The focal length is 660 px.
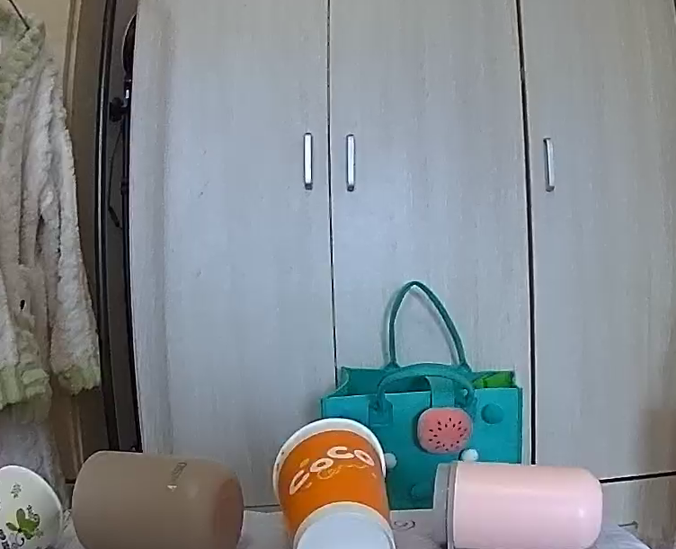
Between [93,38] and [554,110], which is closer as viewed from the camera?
[554,110]

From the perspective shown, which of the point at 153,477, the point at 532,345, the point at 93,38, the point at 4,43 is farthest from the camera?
the point at 93,38

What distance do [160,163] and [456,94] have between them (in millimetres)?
542

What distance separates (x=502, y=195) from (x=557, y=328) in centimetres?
26.7

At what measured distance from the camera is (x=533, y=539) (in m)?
0.41

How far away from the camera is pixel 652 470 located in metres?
1.19

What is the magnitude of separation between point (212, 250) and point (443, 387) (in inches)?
18.61

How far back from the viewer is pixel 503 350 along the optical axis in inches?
46.43

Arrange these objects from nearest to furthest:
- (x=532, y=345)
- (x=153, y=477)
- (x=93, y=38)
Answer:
1. (x=153, y=477)
2. (x=532, y=345)
3. (x=93, y=38)

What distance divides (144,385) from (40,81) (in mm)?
578

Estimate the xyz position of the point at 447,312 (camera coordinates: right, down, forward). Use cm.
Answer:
(18.4, 6.3, 112.3)

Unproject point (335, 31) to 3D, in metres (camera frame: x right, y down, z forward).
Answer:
(-0.015, -0.456, 1.193)

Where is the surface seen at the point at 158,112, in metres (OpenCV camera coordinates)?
(-0.326, -0.303, 1.167)

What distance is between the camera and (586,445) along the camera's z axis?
118.1 centimetres

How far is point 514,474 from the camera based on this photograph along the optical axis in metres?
0.43

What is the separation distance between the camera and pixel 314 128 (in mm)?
1183

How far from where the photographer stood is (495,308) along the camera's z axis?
118.4 centimetres

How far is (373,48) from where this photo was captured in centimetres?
119.6

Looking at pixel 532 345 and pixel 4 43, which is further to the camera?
pixel 532 345

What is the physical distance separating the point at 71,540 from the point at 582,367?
0.99 meters

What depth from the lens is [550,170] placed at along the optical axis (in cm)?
120.3

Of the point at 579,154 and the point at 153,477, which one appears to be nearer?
the point at 153,477

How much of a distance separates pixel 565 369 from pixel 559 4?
0.73m
